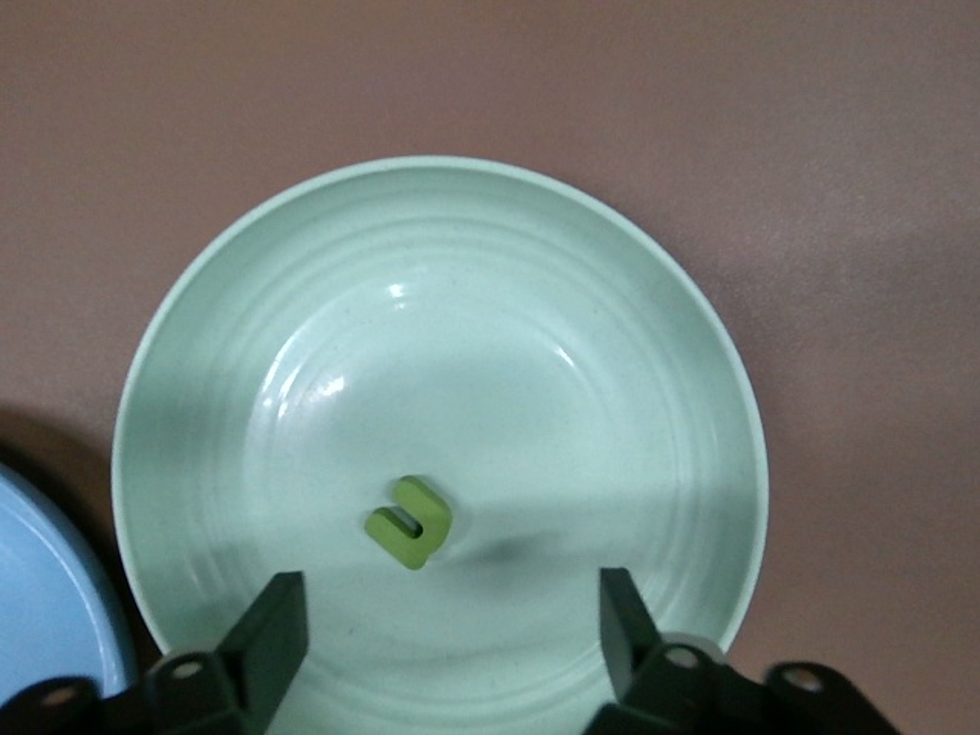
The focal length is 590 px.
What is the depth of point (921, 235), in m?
0.188
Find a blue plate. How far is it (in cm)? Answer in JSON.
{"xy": [63, 628], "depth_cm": 21.1}
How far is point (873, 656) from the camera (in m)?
0.196
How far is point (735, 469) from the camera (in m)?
0.174
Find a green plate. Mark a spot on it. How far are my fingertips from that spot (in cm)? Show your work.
Where the fingertips would meet: pixel (454, 585), depth ≈ 16.4 cm
Green plate: pixel (454, 325), depth ≈ 19.6 cm
Ahead = object depth - fingertip depth = 19.6 - 16.4 = 3.2 cm
Right of the fingertips ≈ -0.2 cm
Down from the fingertips ≈ -7.4 cm
Straight-line distance = sqrt(ahead^2 + right^2 + down^2) = sqrt(3.2^2 + (-0.2)^2 + (-7.4)^2) = 8.1 cm
